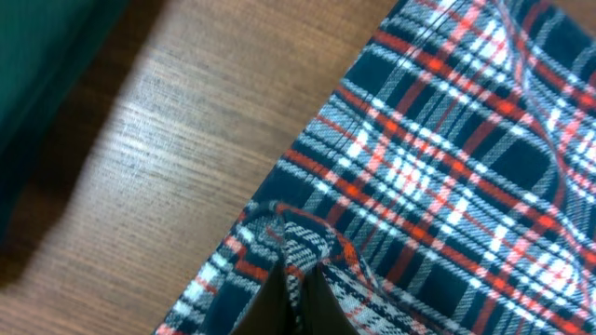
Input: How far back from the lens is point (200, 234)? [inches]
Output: Approximately 5.2 in
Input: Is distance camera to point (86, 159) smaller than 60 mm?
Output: No
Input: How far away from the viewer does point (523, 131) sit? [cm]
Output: Approximately 13.9 cm
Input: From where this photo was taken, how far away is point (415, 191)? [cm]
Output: Approximately 14.2 cm
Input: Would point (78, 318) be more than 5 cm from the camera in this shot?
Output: Yes
